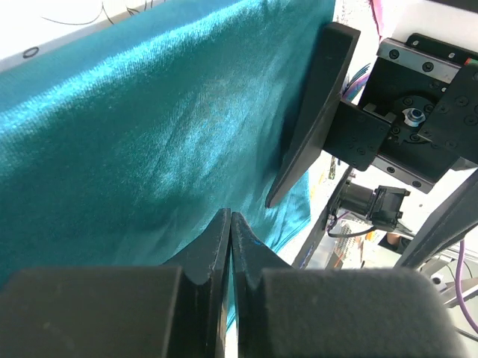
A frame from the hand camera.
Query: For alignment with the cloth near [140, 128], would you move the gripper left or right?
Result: left
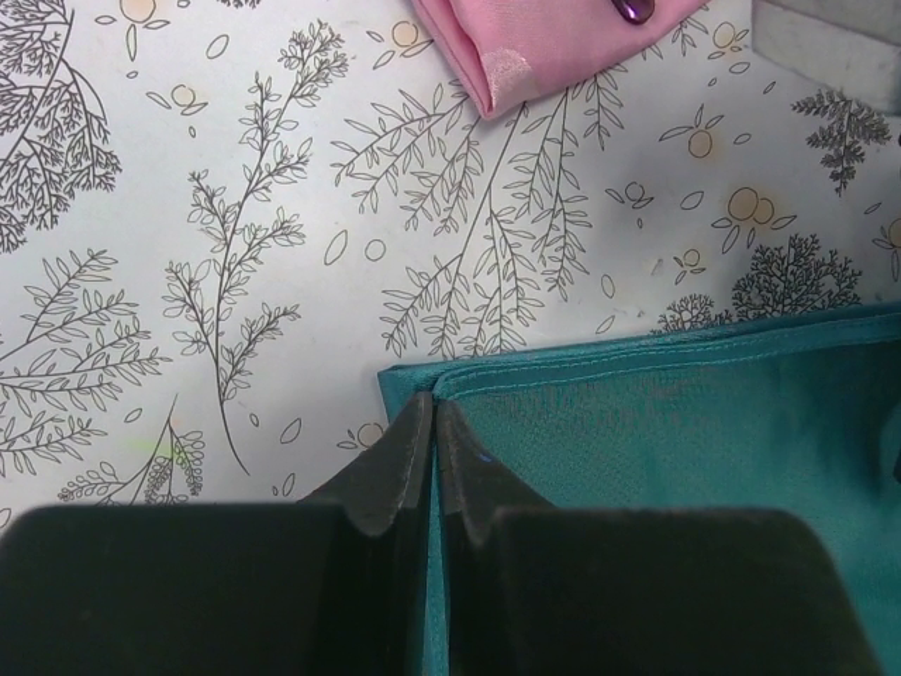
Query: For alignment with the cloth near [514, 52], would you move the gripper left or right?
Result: right
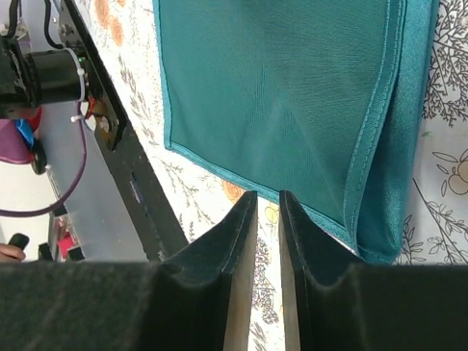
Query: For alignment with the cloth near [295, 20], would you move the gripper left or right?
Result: right
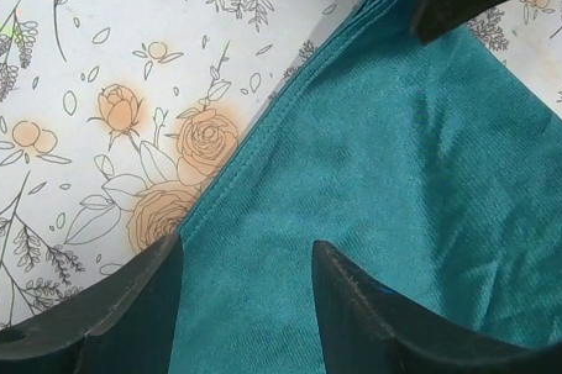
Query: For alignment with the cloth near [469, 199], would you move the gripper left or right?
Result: right
